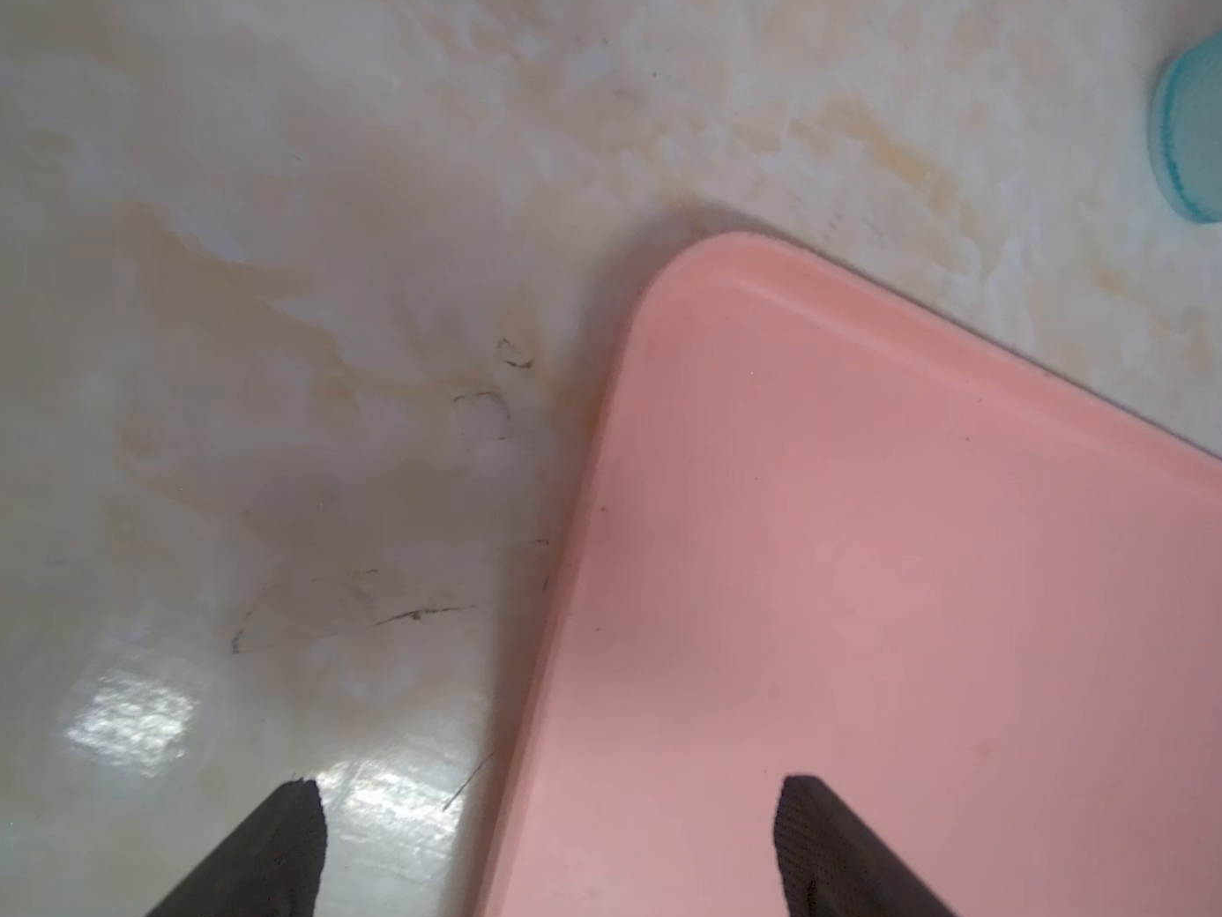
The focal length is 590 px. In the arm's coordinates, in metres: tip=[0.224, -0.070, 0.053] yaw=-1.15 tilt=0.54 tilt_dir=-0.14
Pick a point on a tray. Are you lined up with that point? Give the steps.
Tray: at (925, 571)
Spot straight below the gripper: (479, 710)
Error right in the image ≈ 0.134 m
Error up in the image ≈ 0.023 m
Image right, in the arm's axes = (cos(yaw), sin(yaw)) = (cos(-1.15), sin(-1.15)) = (0.408, -0.913)
Image up, in the arm's axes = (-sin(yaw), cos(yaw)) = (0.913, 0.408)
Move = error right × image right + error up × image up = 0.134 × (0.408, -0.913) + 0.023 × (0.913, 0.408) = (0.076, -0.113) m
Goal = tip + move = (0.224, -0.070) + (0.076, -0.113) = (0.300, -0.183) m
Length of the move = √(0.076² + (-0.113)²) = 0.136 m
Lined up (within 0.02 m)? 0.136 ≥ 0.02, so no
